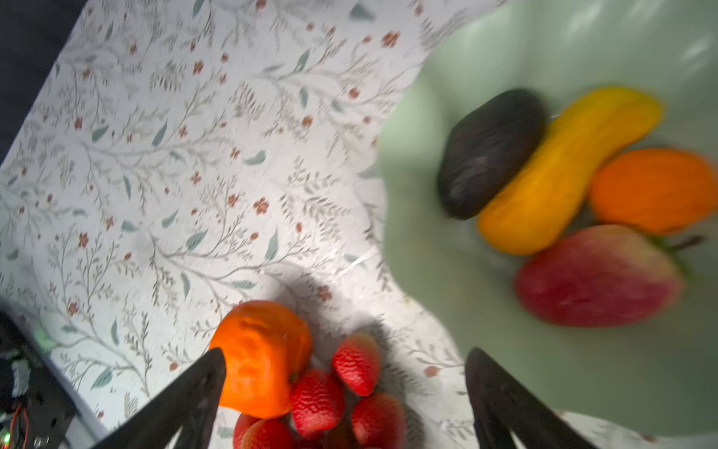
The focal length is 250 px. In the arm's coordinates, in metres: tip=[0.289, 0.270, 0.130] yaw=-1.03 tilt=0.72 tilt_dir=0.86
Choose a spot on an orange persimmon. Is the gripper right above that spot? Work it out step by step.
Orange persimmon: at (263, 337)
Going straight down, the gripper lands at: (383, 315)
Gap right in the picture ≈ -0.073 m
Gap up in the picture ≈ -0.007 m
Picture right, in the arm's axes = (cos(yaw), sin(yaw)) = (cos(-1.03), sin(-1.03)) = (0.515, -0.857)
Picture up, in the arm's axes = (-sin(yaw), cos(yaw)) = (0.857, 0.515)
Move = gap right * picture right + gap up * picture up = -0.073 * (0.515, -0.857) + (-0.007) * (0.857, 0.515) = (-0.044, 0.059) m
Goal = tip + move = (0.289, 0.270) + (-0.044, 0.059) = (0.245, 0.329) m
Length of the move = sqrt((-0.044)^2 + 0.059^2) = 0.074 m
Lined up (within 0.02 m)? 0.074 >= 0.02, so no
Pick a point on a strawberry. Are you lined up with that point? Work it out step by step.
Strawberry: at (357, 357)
Going straight down, the gripper lands at: (383, 315)
Gap right in the picture ≈ -0.016 m
Gap up in the picture ≈ -0.023 m
Picture right, in the arm's axes = (cos(yaw), sin(yaw)) = (cos(-1.03), sin(-1.03)) = (0.515, -0.857)
Picture up, in the arm's axes = (-sin(yaw), cos(yaw)) = (0.857, 0.515)
Move = gap right * picture right + gap up * picture up = -0.016 * (0.515, -0.857) + (-0.023) * (0.857, 0.515) = (-0.028, 0.002) m
Goal = tip + move = (0.289, 0.270) + (-0.028, 0.002) = (0.261, 0.272) m
Length of the move = sqrt((-0.028)^2 + 0.002^2) = 0.028 m
Lined up (within 0.02 m)? 0.028 >= 0.02, so no
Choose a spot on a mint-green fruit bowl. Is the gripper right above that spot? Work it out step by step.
Mint-green fruit bowl: at (637, 376)
Going straight down, the gripper lands at: (383, 315)
Gap right in the picture ≈ 0.128 m
Gap up in the picture ≈ -0.015 m
Picture right, in the arm's axes = (cos(yaw), sin(yaw)) = (cos(-1.03), sin(-1.03)) = (0.515, -0.857)
Picture up, in the arm's axes = (-sin(yaw), cos(yaw)) = (0.857, 0.515)
Move = gap right * picture right + gap up * picture up = 0.128 * (0.515, -0.857) + (-0.015) * (0.857, 0.515) = (0.053, -0.117) m
Goal = tip + move = (0.289, 0.270) + (0.053, -0.117) = (0.342, 0.153) m
Length of the move = sqrt(0.053^2 + (-0.117)^2) = 0.128 m
Lined up (within 0.02 m)? 0.128 >= 0.02, so no
